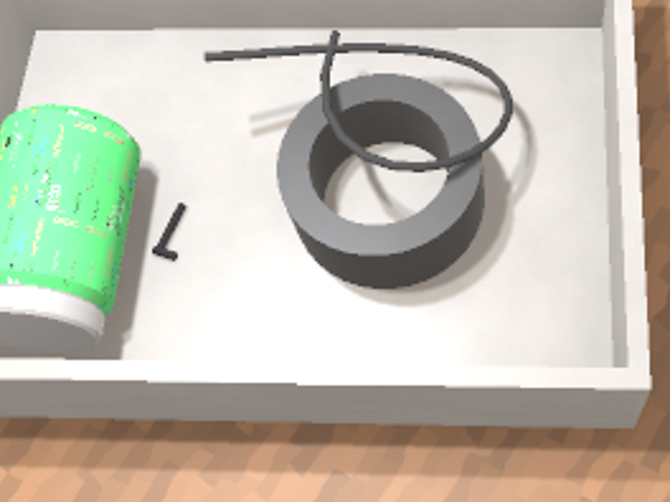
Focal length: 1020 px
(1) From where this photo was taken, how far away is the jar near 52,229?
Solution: 53.6 cm.
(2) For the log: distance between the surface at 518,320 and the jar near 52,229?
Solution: 24.6 cm.
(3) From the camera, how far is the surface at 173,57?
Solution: 65.5 cm.
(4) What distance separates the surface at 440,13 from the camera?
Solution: 62.0 cm.
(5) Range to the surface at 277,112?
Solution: 62.7 cm.
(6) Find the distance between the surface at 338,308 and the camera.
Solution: 57.0 cm.
